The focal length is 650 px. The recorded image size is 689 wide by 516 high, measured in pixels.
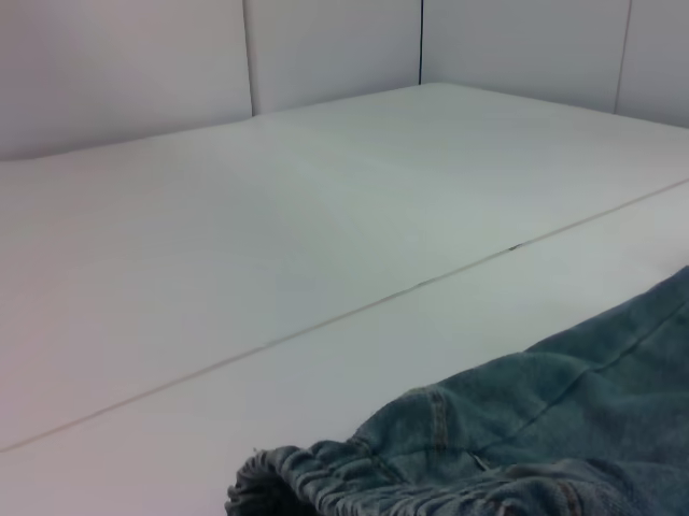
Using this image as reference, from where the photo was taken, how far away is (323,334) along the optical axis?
1.470 ft

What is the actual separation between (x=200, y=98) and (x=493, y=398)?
0.744 m

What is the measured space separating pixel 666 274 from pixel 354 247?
0.250 m

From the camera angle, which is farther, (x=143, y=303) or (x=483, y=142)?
(x=483, y=142)

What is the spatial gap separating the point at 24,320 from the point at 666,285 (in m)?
0.456

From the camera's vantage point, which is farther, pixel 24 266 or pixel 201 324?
pixel 24 266

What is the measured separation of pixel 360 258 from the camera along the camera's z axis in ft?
1.822

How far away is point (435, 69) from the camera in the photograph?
48.76 inches

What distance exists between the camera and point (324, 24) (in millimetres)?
1068

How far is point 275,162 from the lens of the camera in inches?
31.89

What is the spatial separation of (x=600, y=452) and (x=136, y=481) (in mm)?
234

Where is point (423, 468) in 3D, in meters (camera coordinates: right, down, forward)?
(0.042, 0.100, 0.318)

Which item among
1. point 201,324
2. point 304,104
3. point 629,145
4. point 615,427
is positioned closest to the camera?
point 615,427

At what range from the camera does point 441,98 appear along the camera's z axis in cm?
112.3

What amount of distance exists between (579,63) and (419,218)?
0.556 m

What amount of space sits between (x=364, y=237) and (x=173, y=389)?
0.254 m

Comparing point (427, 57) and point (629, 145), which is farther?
point (427, 57)

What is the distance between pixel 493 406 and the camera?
0.359 meters

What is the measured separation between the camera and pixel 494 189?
0.700m

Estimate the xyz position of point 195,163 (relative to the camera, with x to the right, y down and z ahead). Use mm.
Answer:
(-176, -121, 815)

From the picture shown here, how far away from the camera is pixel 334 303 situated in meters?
0.486

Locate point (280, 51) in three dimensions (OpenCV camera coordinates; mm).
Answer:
(-89, -329, 1029)

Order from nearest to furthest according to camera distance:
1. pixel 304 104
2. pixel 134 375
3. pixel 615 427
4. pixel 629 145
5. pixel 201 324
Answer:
1. pixel 615 427
2. pixel 134 375
3. pixel 201 324
4. pixel 629 145
5. pixel 304 104
